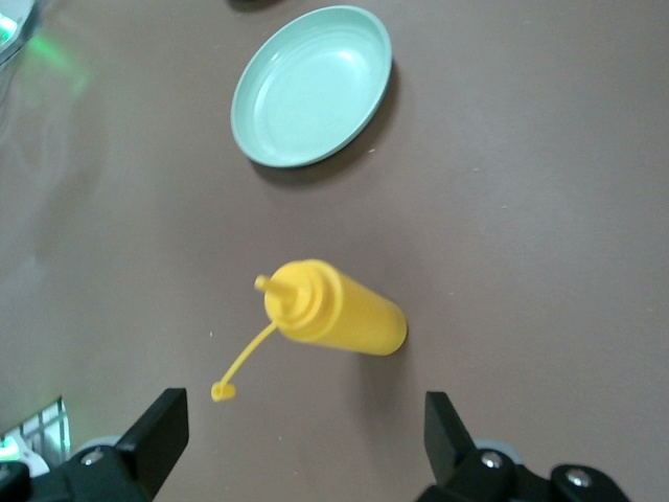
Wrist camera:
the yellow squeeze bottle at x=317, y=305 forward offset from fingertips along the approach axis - 55 mm
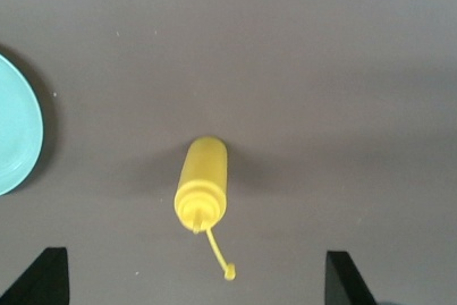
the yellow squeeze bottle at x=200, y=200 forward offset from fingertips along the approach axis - 215 mm
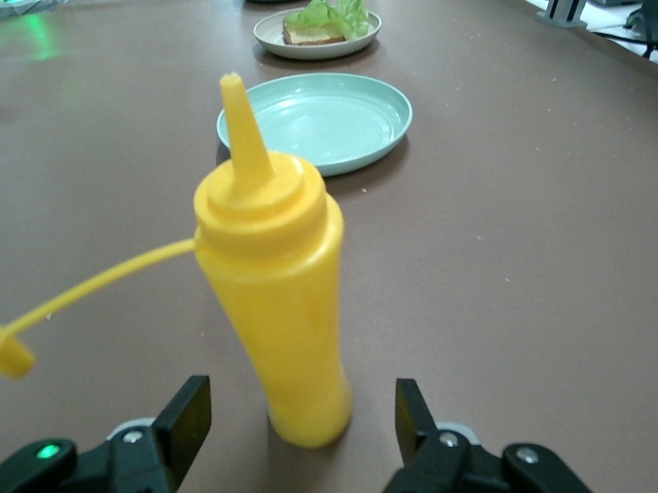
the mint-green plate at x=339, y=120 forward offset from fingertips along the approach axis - 286 mm
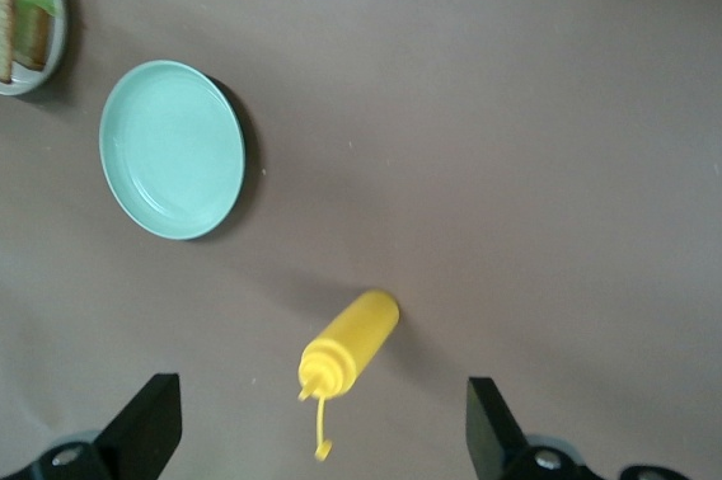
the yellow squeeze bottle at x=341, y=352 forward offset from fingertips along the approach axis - 214 mm
